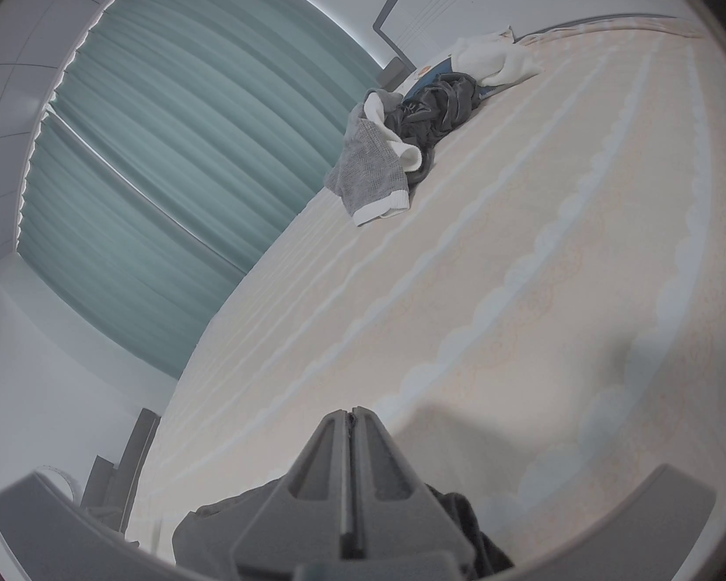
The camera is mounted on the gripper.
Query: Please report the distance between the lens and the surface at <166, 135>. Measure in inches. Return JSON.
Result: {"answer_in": 38.2}
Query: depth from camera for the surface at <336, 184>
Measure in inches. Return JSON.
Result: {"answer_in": 14.2}
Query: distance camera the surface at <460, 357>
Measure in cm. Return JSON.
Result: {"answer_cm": 11.4}
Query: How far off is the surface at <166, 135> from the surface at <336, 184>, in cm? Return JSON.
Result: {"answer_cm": 159.3}
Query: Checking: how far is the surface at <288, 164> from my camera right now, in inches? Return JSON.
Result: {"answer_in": 51.5}
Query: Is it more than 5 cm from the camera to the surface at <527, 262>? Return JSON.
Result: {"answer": true}
